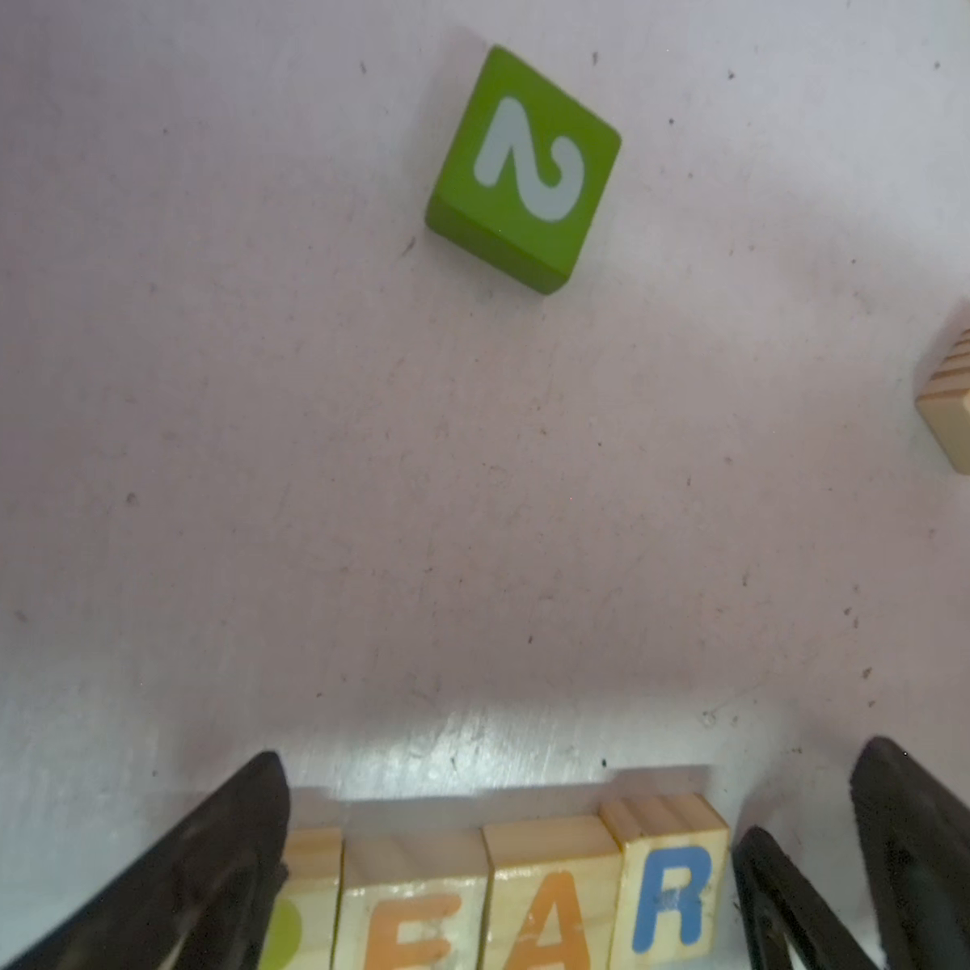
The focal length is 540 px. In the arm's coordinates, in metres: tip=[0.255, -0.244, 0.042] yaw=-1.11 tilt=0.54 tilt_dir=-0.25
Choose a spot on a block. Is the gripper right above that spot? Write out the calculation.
Block: pixel (546, 857)
Where the gripper would land: (498, 704)
Offset right in the picture ≈ 0.007 m
Offset up in the picture ≈ -0.028 m
Picture right, in the arm's axes = (cos(yaw), sin(yaw)) = (cos(-1.11), sin(-1.11)) = (0.445, -0.896)
Picture up, in the arm's axes = (-sin(yaw), cos(yaw)) = (0.896, 0.445)
Move = offset right · picture right + offset up · picture up = 0.007 · (0.445, -0.896) + (-0.028) · (0.896, 0.445) = (-0.022, -0.019) m
Target = tip + move = (0.255, -0.244) + (-0.022, -0.019) = (0.233, -0.263) m
Length of the move = √((-0.022)² + (-0.019)²) = 0.029 m
Lined up (within 0.02 m)? 0.029 ≥ 0.02, so no
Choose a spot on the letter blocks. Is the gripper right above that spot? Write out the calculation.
Letter blocks: pixel (442, 857)
Where the gripper would land: (498, 704)
Offset right in the picture ≈ -0.014 m
Offset up in the picture ≈ -0.026 m
Picture right, in the arm's axes = (cos(yaw), sin(yaw)) = (cos(-1.11), sin(-1.11)) = (0.445, -0.896)
Picture up, in the arm's axes = (-sin(yaw), cos(yaw)) = (0.896, 0.445)
Move = offset right · picture right + offset up · picture up = -0.014 · (0.445, -0.896) + (-0.026) · (0.896, 0.445) = (-0.030, 0.001) m
Target = tip + move = (0.255, -0.244) + (-0.030, 0.001) = (0.225, -0.243) m
Length of the move = √((-0.030)² + 0.001²) = 0.030 m
Lined up (within 0.02 m)? 0.030 ≥ 0.02, so no
